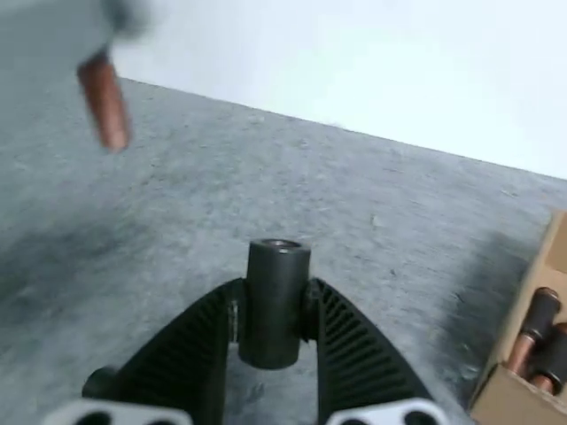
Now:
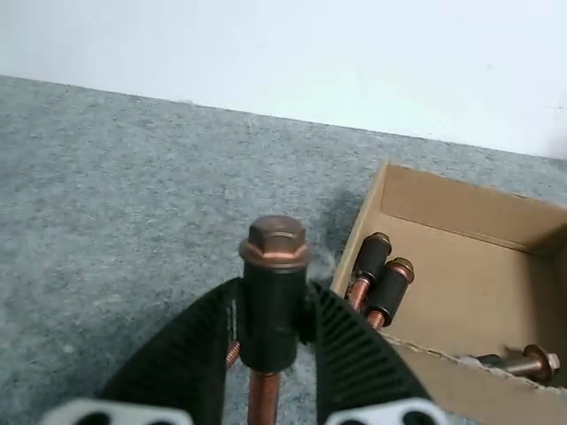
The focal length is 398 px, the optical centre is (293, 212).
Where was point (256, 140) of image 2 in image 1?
[404, 169]
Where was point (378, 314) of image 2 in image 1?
[545, 380]
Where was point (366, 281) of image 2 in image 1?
[530, 338]
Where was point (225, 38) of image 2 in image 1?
[387, 68]
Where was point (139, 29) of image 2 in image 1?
[306, 57]
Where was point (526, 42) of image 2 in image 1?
out of view
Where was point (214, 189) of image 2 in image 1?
[362, 213]
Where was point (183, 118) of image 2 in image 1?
[334, 141]
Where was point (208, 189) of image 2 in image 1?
[356, 213]
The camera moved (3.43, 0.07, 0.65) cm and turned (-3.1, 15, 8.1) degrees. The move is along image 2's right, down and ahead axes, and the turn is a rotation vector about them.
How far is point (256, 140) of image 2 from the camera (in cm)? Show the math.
In image 1: (404, 169)
Lens distortion: small
With the camera's turn undone = (404, 169) rotated by (3.1, -15, -8.1) degrees = (289, 141)
Disparity in x = 289 - 256 = 33 px
Pixels from centre = 289 - 293 = -4 px
Depth = (focal length · move right - pixels from centre · move ahead) / disparity = (398 · 3.43 - (-4) · 0.65) / 33 = (1365.14 - (-2.6)) / 33 = 1367.74 / 33 = 41.4 cm
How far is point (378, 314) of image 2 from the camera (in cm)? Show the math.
In image 1: (545, 380)
Lens distortion: small
With the camera's turn undone = (545, 380) rotated by (3.1, -15, -8.1) degrees = (431, 312)
Disparity in x = 431 - 378 = 53 px
Pixels from centre = 431 - 293 = 138 px
Depth = (focal length · move right - pixels from centre · move ahead) / disparity = (398 · 3.43 - 138 · 0.65) / 53 = (1365.14 - 89.7) / 53 = 1275.44 / 53 = 24.1 cm
